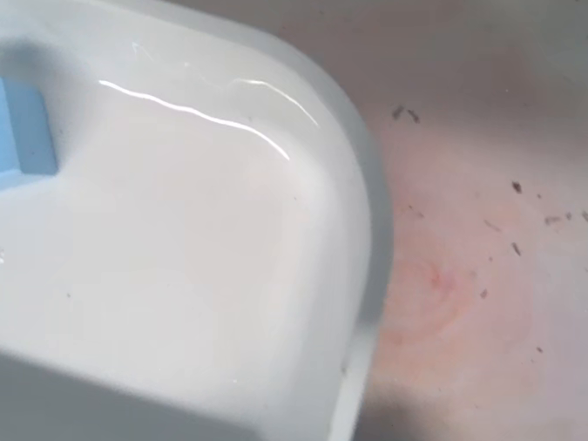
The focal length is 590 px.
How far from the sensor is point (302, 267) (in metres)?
0.21

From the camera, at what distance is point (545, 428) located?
216 mm

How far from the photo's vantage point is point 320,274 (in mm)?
208

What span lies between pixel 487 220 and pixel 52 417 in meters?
0.17

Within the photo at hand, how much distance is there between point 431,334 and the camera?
213 millimetres

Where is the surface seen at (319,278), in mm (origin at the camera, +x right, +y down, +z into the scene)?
(8, 19, 209)

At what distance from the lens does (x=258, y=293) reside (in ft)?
0.69

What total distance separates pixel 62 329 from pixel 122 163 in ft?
0.20

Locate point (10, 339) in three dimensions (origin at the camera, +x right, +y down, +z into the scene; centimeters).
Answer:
(-10.3, 4.0, 20.8)

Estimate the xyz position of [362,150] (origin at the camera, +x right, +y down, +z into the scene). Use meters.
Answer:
(0.017, -0.016, 0.146)

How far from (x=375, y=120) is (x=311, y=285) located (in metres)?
0.06

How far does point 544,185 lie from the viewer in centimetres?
21.3

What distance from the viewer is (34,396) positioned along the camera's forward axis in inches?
8.21

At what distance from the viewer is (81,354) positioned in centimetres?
20.8

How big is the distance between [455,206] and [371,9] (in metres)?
0.07

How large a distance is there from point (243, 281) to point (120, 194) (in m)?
0.05

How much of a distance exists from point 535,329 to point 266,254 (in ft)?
0.32

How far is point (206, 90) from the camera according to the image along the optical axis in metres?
0.20
